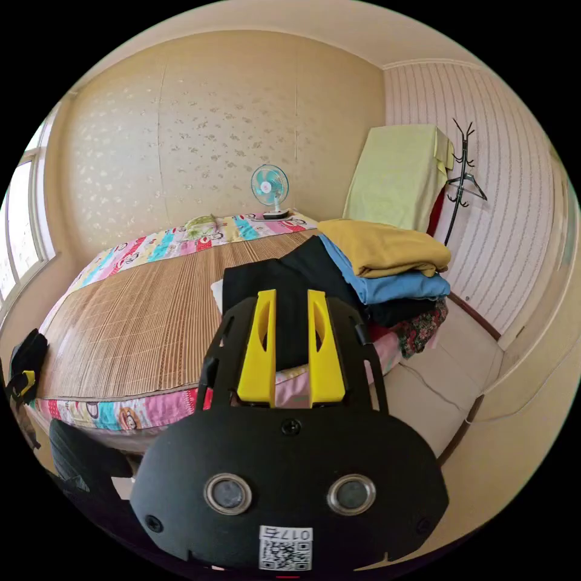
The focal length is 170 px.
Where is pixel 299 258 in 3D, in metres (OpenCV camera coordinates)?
(0.022, -0.094, 0.411)

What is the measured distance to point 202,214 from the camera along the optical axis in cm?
129.5

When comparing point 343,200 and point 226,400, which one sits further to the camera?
point 343,200

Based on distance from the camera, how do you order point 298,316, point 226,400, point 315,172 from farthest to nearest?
1. point 315,172
2. point 298,316
3. point 226,400

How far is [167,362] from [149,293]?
0.377 metres

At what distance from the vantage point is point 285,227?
3.553 ft

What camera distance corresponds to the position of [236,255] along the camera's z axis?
2.526 ft

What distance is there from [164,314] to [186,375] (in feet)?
0.849

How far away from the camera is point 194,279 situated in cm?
61.5

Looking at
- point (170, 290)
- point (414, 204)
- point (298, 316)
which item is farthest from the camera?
point (414, 204)

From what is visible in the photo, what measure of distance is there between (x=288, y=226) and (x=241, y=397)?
1178mm

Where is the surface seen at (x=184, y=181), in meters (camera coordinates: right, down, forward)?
(-0.878, -0.964, 1.069)

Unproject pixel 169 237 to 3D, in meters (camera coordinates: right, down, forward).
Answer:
(-0.930, -0.457, 1.073)

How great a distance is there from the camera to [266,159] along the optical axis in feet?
3.864

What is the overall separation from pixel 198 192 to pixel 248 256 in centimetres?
100.4

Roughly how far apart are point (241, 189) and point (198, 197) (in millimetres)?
382

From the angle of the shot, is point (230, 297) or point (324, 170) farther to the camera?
point (324, 170)

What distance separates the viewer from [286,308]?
34.2 cm

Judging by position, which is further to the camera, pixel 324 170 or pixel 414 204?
pixel 324 170

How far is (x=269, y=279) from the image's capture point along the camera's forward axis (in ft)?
1.362

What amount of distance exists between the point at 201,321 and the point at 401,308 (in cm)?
49.2

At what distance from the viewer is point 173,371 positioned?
1.026ft

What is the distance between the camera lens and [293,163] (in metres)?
1.250
